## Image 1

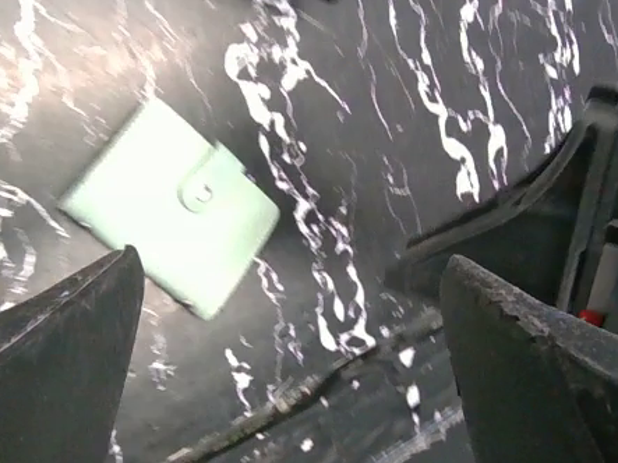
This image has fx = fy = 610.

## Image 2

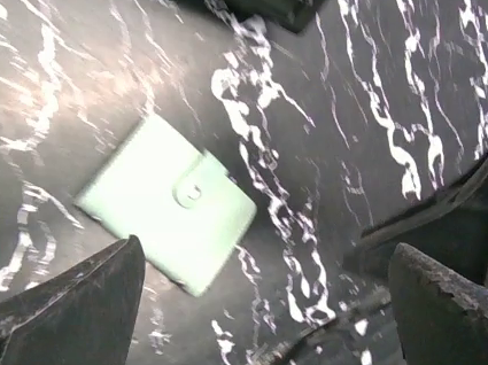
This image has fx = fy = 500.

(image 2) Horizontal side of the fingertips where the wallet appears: left
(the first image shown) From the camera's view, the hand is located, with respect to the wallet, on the right.
